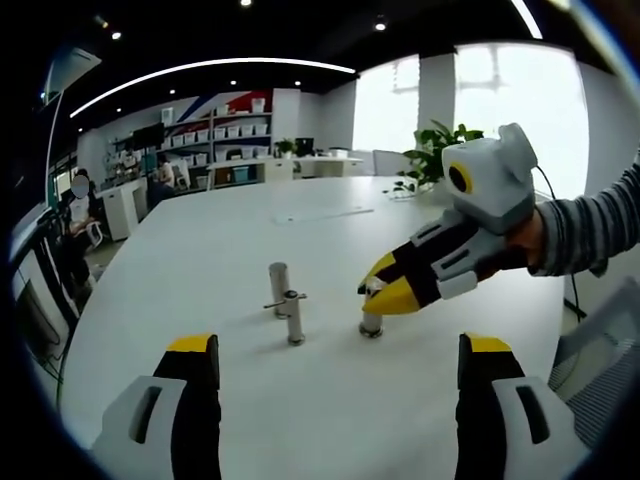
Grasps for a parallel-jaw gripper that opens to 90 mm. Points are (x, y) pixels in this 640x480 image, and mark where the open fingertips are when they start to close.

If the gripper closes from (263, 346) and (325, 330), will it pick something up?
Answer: No

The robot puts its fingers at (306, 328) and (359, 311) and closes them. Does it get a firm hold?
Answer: No

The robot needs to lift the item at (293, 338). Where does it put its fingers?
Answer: [[251, 324], [324, 314]]

